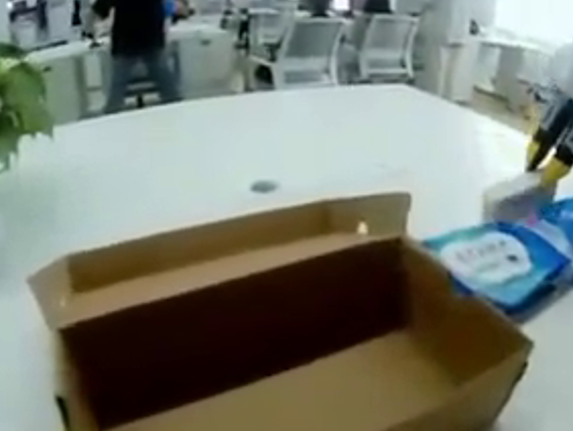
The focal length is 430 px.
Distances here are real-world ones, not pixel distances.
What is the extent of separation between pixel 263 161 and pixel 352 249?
1.373 feet

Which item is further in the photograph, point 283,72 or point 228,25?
point 228,25

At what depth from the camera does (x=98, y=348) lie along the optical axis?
27.8 cm

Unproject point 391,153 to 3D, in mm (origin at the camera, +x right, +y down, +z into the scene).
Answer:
(189, -116, 767)

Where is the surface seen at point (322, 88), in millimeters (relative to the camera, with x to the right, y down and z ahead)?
(95, -373, 1222)

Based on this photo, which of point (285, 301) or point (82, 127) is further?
point (82, 127)

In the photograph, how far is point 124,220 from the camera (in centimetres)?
56.5

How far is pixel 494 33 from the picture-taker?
15.142 feet

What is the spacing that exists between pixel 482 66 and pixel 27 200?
16.283 ft

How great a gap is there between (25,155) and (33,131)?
1.151 feet

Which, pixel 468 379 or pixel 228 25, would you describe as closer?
pixel 468 379

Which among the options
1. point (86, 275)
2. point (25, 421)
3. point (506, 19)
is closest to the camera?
point (25, 421)

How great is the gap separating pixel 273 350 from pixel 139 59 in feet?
9.020

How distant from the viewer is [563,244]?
43.0 centimetres

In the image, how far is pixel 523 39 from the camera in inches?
171.58

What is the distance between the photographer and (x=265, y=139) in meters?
0.831

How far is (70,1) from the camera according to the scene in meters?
4.435

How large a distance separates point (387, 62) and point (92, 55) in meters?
2.361

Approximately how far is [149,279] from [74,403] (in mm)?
193

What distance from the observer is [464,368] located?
0.304 meters

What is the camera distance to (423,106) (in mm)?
1089

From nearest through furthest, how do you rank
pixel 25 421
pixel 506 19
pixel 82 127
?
pixel 25 421 < pixel 82 127 < pixel 506 19

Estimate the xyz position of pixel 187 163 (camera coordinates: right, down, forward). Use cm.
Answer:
(-17.2, -9.1, 73.1)
